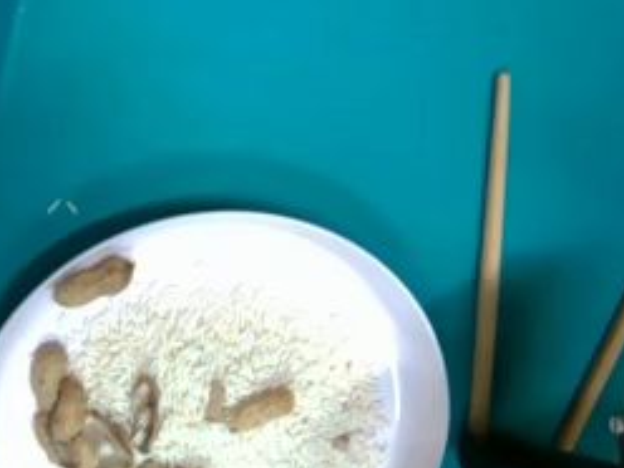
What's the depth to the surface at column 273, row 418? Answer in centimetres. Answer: That's 31.8cm.
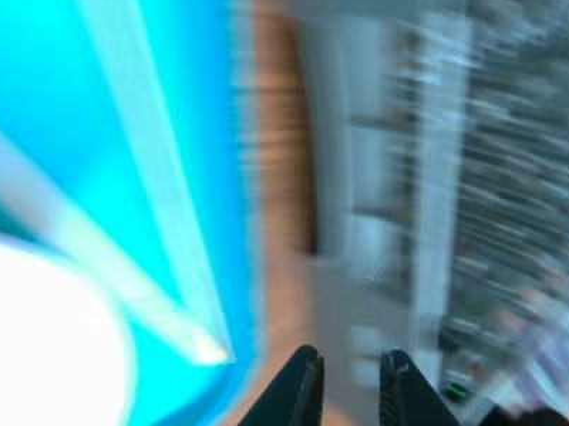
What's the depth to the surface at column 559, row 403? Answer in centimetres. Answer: That's 98.6cm.
